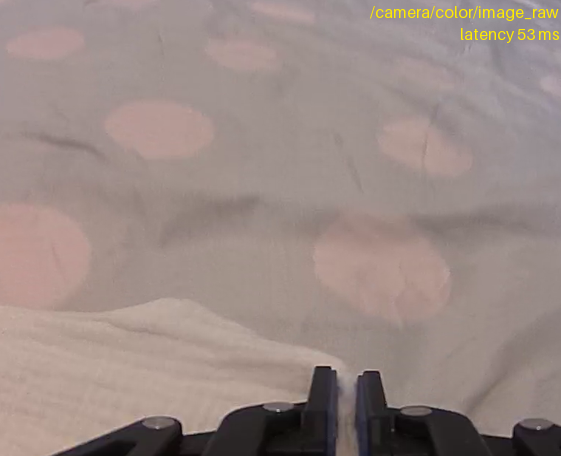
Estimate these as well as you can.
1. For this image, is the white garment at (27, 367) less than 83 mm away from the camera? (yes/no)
no
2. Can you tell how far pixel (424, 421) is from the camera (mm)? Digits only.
91
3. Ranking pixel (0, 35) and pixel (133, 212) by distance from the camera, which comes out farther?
pixel (0, 35)
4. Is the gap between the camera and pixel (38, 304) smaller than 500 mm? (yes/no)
yes
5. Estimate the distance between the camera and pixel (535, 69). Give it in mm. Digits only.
570
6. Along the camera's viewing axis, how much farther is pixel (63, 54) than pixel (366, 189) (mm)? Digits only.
95
